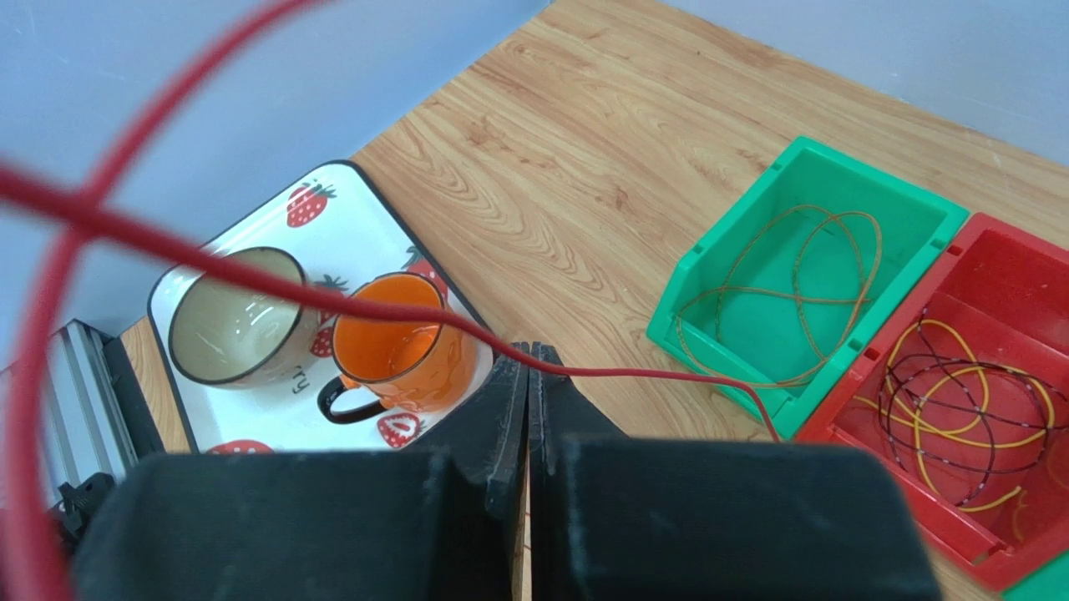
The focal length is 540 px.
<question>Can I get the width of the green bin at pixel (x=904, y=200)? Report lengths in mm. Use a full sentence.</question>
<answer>The width across the green bin at pixel (x=904, y=200) works out to 121 millimeters.</answer>
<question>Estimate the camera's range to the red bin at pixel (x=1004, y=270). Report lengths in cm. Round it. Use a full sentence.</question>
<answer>Seen from the camera, the red bin at pixel (x=1004, y=270) lies at a depth of 34 centimeters.</answer>
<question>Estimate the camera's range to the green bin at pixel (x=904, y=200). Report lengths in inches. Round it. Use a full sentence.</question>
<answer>The depth of the green bin at pixel (x=904, y=200) is 14 inches.</answer>
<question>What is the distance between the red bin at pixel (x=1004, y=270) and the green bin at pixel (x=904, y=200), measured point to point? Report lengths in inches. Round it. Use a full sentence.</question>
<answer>As the crow flies, the red bin at pixel (x=1004, y=270) to the green bin at pixel (x=904, y=200) is 3 inches.</answer>
